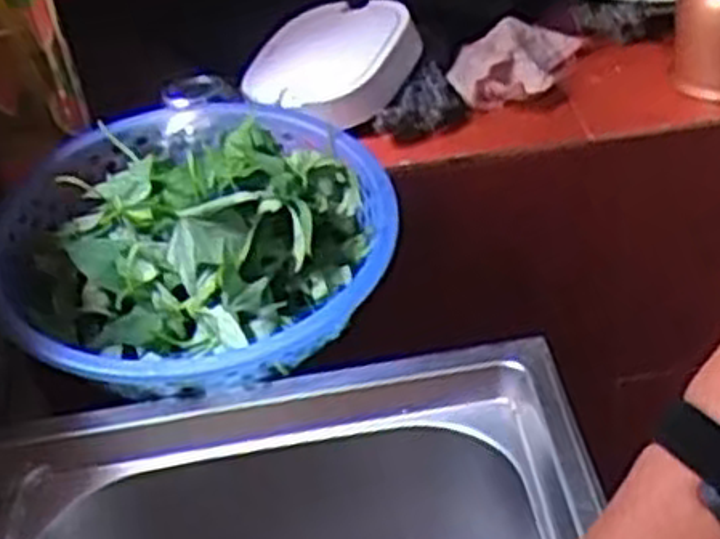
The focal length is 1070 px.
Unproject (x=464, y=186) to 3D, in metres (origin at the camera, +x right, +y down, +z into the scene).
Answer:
(0.097, -0.077, 0.993)

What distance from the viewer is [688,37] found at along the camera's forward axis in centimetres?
100.2

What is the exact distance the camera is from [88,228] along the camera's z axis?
82.2cm

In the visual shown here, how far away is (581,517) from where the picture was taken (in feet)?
2.025

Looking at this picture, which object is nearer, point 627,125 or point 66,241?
point 66,241

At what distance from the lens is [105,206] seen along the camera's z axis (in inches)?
32.60

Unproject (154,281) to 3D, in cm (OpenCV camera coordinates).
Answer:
(-14.7, 0.9, 78.7)

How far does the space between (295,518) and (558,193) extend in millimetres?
447

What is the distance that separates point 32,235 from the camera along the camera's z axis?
2.735ft

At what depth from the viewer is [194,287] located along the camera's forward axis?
77.6 centimetres

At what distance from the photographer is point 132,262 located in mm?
786

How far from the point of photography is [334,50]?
1.040m

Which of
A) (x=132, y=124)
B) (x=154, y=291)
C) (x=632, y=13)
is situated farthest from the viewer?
(x=632, y=13)

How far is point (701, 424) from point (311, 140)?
0.546m

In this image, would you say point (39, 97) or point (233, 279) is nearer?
point (233, 279)

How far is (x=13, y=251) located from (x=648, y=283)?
2.156ft

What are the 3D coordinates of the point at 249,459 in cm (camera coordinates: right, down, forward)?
(-7.5, 12.9, 73.3)

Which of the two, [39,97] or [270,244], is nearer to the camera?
[270,244]

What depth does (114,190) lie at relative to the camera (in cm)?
81.9

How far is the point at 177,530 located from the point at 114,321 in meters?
0.154

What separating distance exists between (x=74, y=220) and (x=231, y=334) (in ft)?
0.561

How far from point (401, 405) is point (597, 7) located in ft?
2.031

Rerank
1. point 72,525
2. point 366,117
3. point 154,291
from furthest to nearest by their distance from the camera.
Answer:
point 366,117
point 154,291
point 72,525
